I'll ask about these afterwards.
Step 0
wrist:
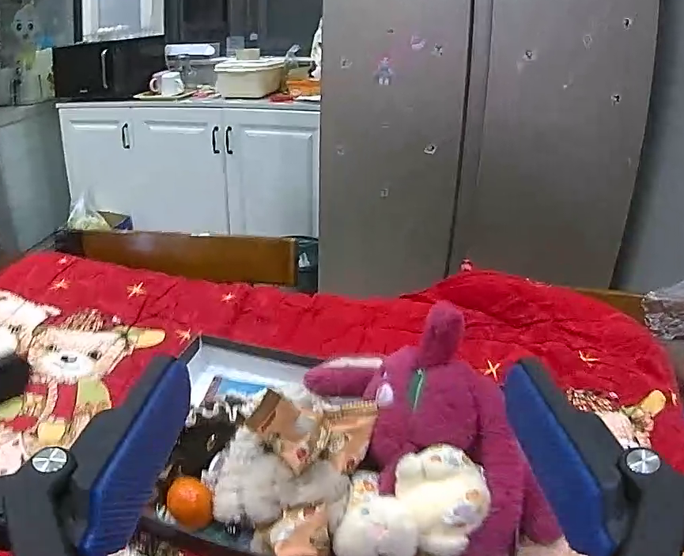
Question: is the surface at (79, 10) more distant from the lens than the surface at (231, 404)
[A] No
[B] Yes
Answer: B

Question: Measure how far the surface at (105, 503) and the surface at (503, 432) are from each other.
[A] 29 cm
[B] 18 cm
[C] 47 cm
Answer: A

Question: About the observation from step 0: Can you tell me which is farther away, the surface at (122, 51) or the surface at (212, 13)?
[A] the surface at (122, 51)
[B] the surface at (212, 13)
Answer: B

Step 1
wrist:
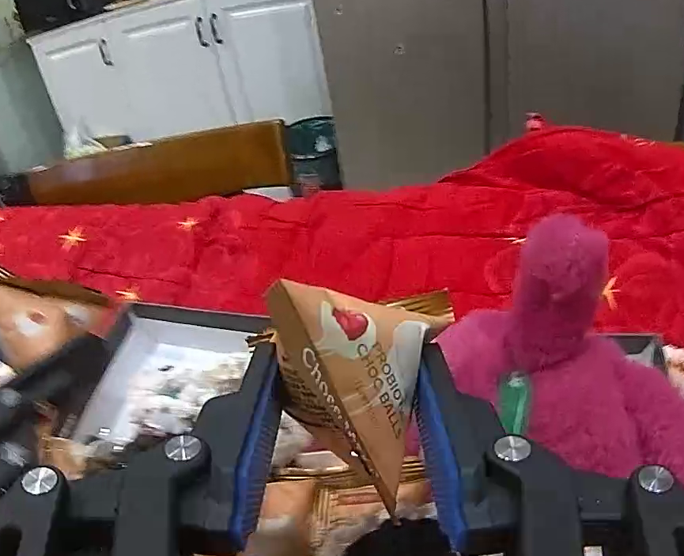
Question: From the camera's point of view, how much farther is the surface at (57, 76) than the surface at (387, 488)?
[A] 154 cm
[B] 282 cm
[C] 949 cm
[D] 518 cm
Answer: A

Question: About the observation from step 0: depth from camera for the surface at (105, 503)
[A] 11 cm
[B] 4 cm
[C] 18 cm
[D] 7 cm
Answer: D

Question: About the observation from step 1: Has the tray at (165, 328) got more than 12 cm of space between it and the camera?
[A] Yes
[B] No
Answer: A

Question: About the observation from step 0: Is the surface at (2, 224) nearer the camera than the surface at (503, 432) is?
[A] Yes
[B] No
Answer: B

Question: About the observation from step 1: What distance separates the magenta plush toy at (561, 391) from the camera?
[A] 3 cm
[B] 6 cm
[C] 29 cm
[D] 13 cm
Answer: D

